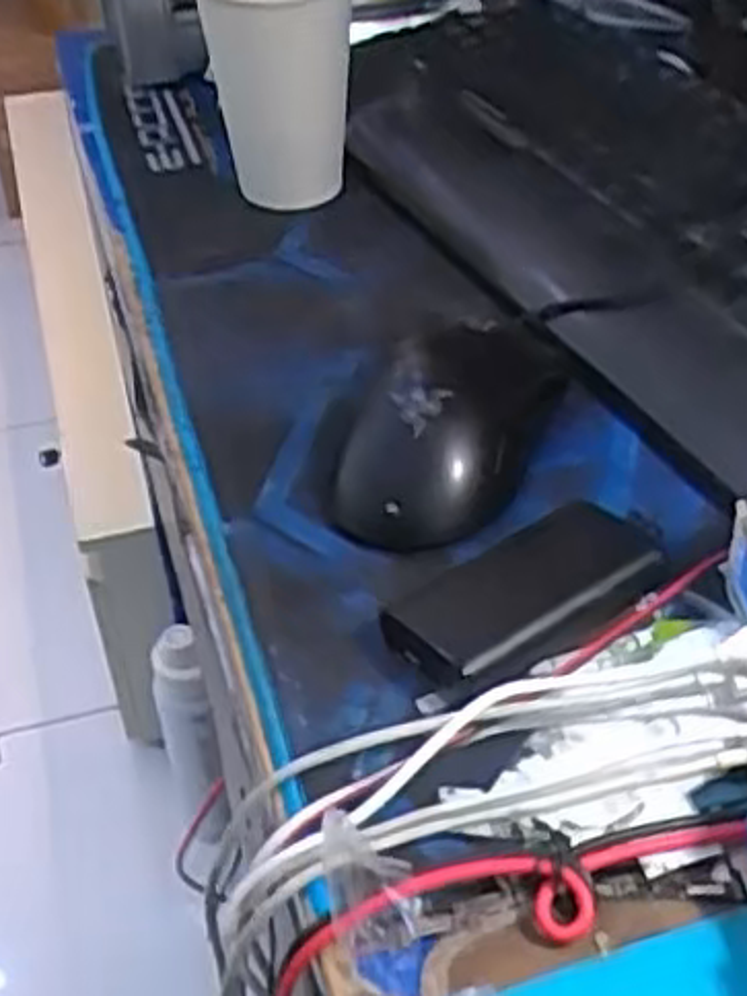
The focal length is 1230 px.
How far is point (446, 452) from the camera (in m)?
0.449
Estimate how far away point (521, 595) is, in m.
0.384
